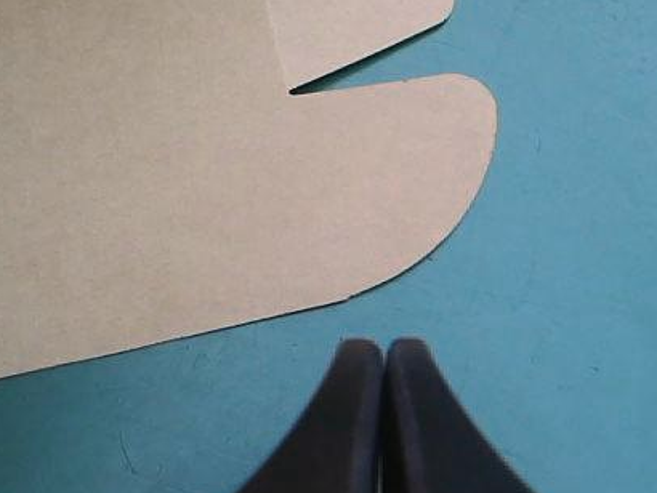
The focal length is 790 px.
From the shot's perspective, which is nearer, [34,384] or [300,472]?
[300,472]

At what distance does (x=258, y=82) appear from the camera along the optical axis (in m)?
0.369

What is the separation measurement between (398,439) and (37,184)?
0.928ft

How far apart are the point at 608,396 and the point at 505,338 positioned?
0.161 ft

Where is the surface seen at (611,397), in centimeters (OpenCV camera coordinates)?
(12.0, 6.4, 33.7)

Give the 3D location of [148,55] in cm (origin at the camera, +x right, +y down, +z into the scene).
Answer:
(-8.3, -8.8, 36.6)

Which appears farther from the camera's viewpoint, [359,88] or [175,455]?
[359,88]

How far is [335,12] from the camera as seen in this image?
387 mm

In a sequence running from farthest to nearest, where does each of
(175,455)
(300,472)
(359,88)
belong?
(359,88) > (175,455) > (300,472)

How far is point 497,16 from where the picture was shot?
39.5 centimetres

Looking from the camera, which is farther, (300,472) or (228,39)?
(228,39)

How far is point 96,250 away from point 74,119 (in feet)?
0.202

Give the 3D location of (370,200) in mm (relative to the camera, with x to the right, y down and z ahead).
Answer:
(19, -21, 355)

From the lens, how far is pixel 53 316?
1.064ft

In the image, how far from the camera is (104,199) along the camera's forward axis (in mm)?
341

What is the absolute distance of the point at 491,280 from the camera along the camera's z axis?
34.9cm

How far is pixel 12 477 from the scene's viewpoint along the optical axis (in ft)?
1.001

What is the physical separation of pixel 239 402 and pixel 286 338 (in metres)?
0.031

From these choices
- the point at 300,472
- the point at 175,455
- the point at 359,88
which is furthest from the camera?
the point at 359,88

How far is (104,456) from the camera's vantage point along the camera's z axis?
310 mm

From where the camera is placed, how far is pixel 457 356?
33.6 centimetres

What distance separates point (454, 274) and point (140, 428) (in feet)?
0.469

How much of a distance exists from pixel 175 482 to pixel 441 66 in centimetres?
22.2
